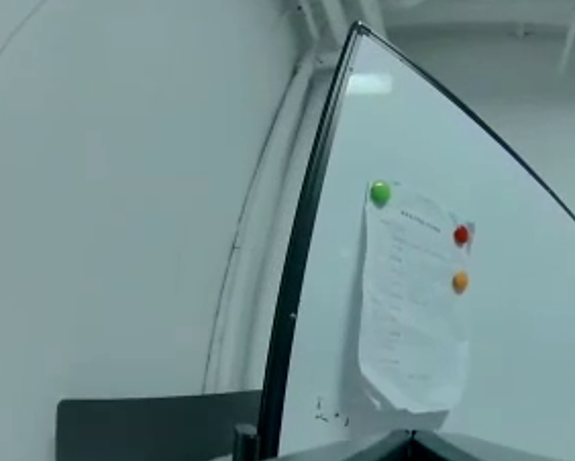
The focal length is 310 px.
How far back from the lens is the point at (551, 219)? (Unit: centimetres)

About 59.4 centimetres.

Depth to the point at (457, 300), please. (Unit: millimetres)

Depth: 395 millimetres.

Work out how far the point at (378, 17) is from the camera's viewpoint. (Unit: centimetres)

Depth: 141.7 centimetres.

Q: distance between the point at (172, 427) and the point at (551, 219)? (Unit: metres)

The distance is about 1.201 metres.

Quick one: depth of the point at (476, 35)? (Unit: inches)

The camera is 69.9 inches from the point at (476, 35).

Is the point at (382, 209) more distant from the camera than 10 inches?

Yes.

